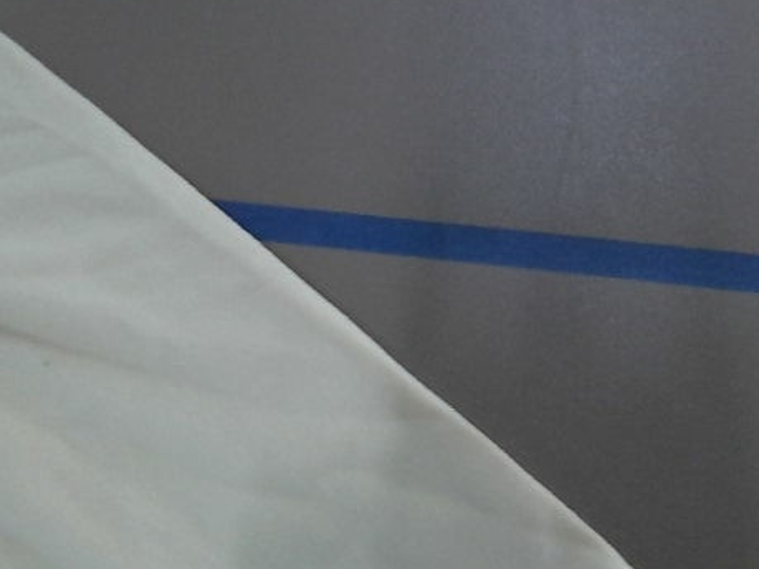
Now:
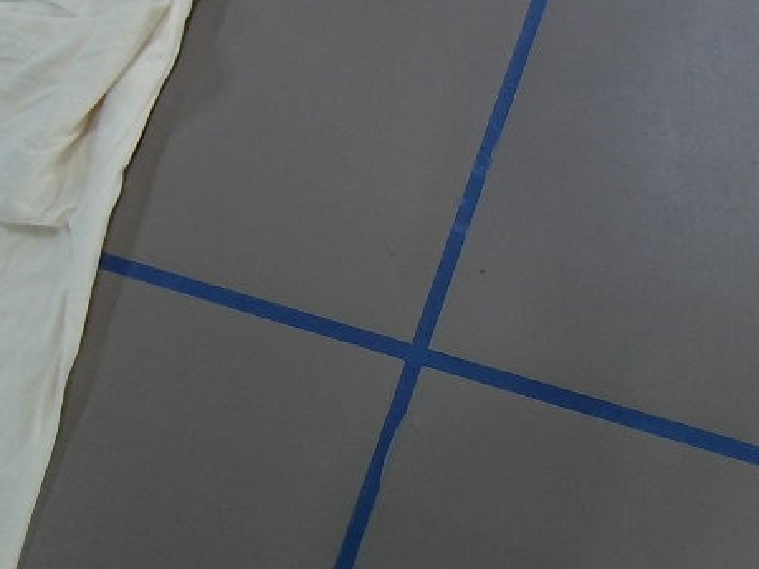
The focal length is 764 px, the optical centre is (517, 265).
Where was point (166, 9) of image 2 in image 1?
out of view
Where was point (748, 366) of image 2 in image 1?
[347, 78]
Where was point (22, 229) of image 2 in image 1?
out of view
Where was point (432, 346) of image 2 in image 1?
out of view
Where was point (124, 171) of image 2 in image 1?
out of view
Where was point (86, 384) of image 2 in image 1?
out of view
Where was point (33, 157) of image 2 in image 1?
out of view
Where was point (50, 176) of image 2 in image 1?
out of view
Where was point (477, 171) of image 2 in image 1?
out of view
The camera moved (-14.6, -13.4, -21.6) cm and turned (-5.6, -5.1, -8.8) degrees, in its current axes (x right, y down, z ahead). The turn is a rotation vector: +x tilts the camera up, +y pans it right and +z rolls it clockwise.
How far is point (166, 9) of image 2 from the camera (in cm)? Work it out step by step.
Match in image 1: out of view, so can't triangulate
Estimated depth: about 48.3 cm
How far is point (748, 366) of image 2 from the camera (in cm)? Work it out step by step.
Match in image 1: (347, 78)
Lens distortion: small
With the camera's turn undone = (347, 78) rotated by (5.6, 5.1, 8.8) degrees = (450, -19)
Disparity in y = -19 - 366 = -385 px
Pixels from centre = -19 - 265 = -284 px
Depth = (focal length * move down - pixels from centre * move ahead) / disparity = (764 * (-13.4) - (-284) * (-21.6)) / (-385) = (-10237.6 - 6134.4) / (-385) = -16372 / (-385) = 42.5 cm
